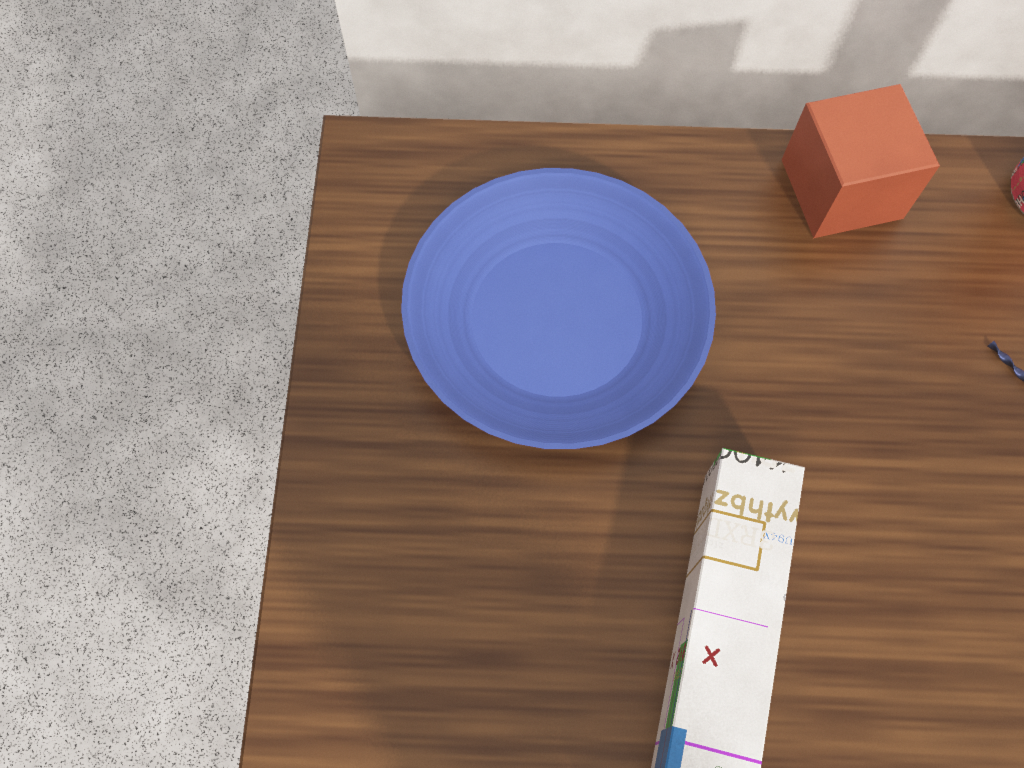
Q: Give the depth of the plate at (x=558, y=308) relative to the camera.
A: 54 centimeters
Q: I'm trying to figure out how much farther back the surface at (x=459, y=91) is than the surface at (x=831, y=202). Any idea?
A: 22 centimeters
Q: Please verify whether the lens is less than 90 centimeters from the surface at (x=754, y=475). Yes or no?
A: yes
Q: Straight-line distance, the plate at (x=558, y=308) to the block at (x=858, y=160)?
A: 17 centimeters
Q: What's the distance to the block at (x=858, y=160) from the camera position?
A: 51 centimeters
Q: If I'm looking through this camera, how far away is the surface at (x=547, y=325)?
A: 53 centimeters
